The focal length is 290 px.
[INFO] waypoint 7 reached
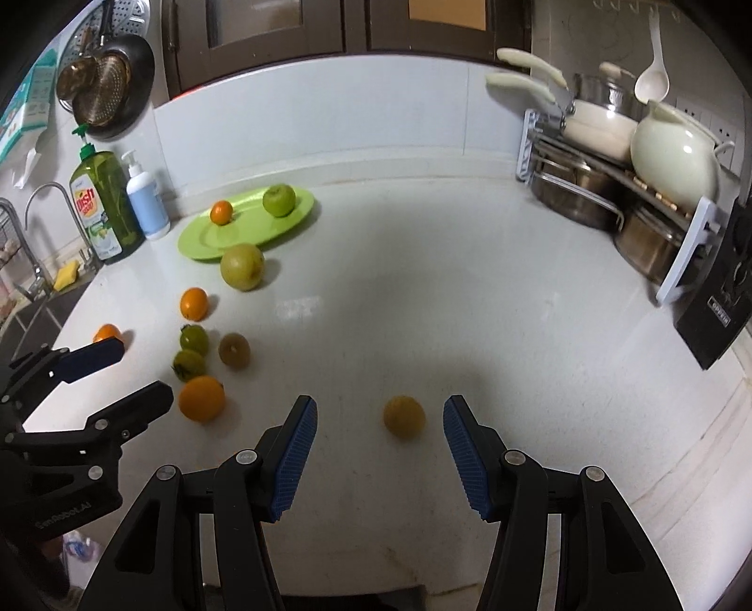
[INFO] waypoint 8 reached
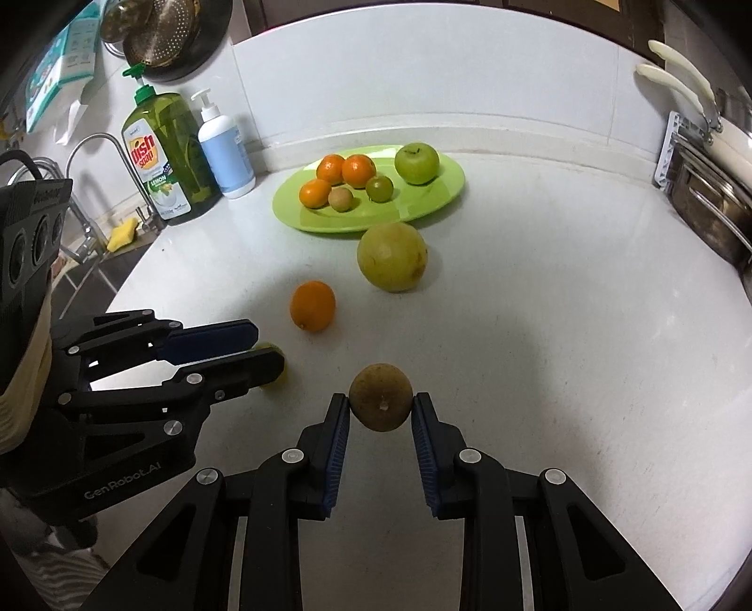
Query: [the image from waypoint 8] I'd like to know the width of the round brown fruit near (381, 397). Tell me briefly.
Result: Maybe 2.7 centimeters.
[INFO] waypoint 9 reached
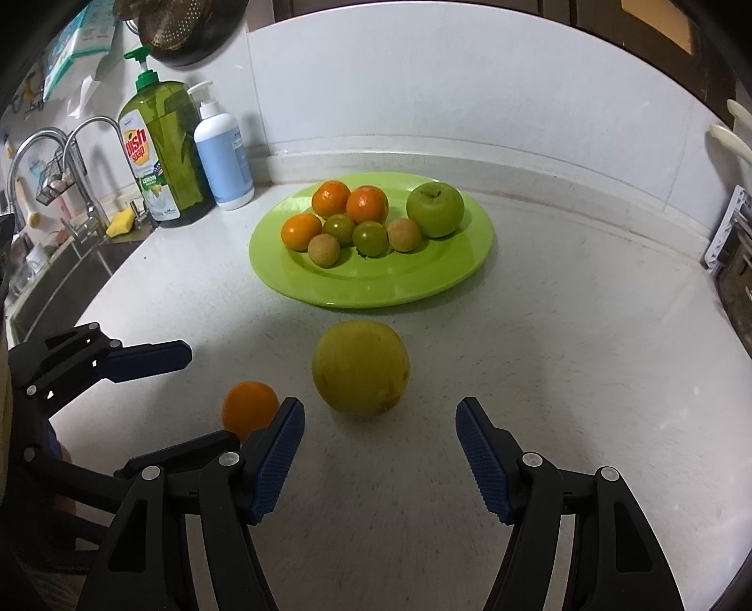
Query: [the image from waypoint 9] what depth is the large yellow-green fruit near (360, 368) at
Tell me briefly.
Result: Maybe 12.7 centimeters.
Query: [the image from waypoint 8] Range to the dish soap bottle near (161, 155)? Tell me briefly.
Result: Maybe 27.1 centimeters.
